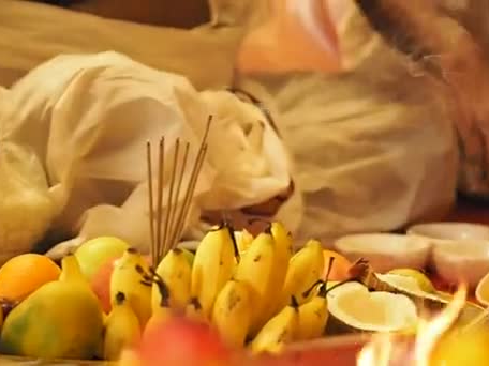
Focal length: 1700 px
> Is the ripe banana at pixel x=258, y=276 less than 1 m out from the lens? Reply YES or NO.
NO.
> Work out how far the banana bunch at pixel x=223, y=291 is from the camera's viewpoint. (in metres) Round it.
About 1.7 m.
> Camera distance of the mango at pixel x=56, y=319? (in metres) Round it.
About 1.8 m.
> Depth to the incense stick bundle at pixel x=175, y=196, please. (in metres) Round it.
About 2.2 m.
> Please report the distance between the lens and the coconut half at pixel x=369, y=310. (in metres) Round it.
About 1.9 m.
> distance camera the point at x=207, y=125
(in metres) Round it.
About 2.3 m.
